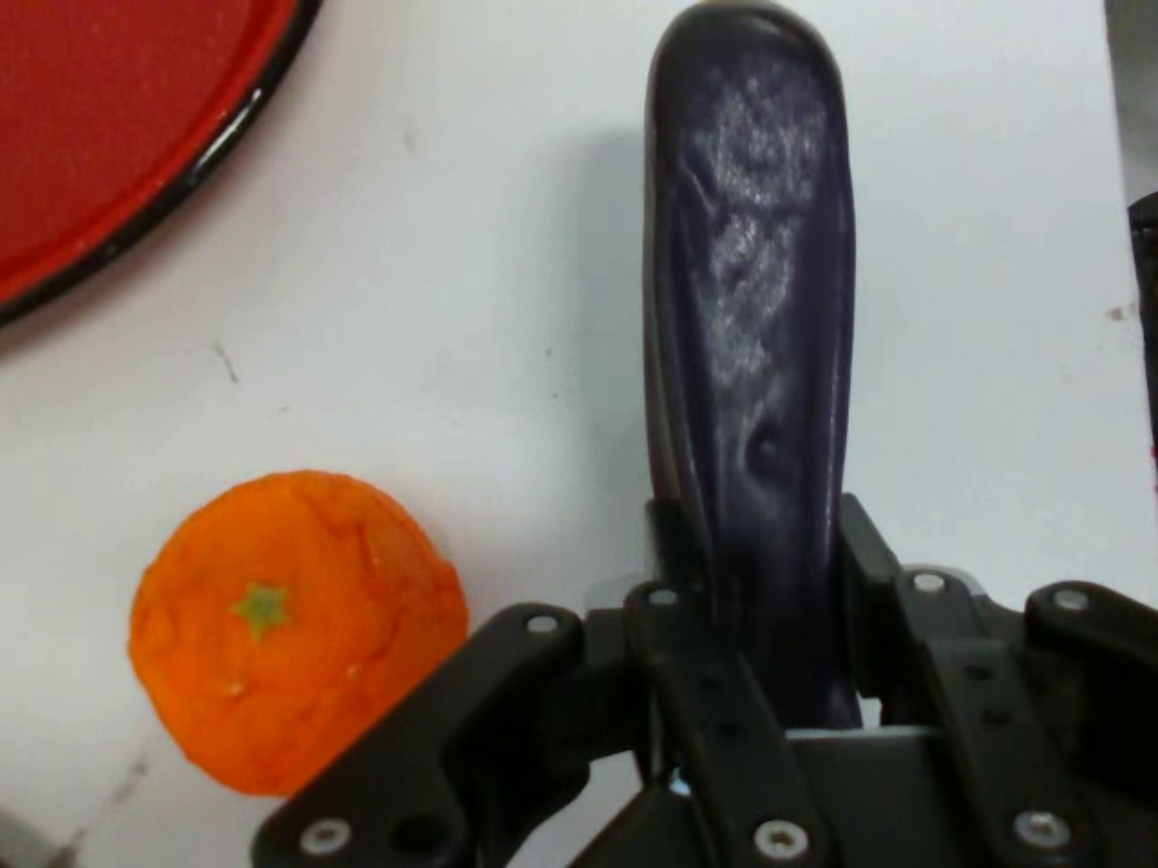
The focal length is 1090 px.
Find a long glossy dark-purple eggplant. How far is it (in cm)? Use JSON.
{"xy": [749, 261], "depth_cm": 17.8}
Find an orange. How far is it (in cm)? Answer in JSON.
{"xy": [299, 604], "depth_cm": 18.9}
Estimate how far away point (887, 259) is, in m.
0.25
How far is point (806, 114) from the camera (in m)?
0.18
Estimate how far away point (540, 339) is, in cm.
24.6
